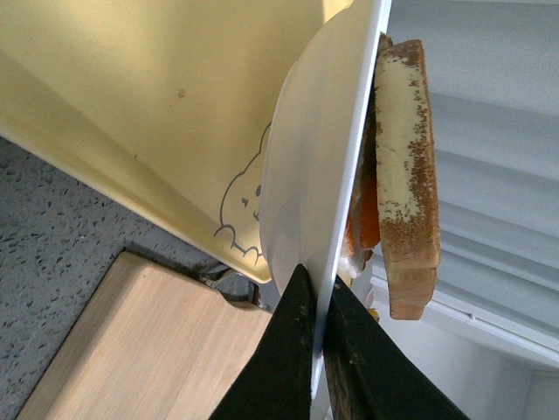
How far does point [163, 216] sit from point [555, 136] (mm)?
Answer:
I'd say 416 mm.
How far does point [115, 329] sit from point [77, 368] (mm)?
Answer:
I'd say 20 mm.
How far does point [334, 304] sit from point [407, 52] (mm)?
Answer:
I'd say 79 mm.
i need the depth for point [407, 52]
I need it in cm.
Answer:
The camera is 11 cm from point [407, 52].
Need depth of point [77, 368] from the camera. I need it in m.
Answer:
About 0.14 m.
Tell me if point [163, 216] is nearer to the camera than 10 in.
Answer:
Yes.
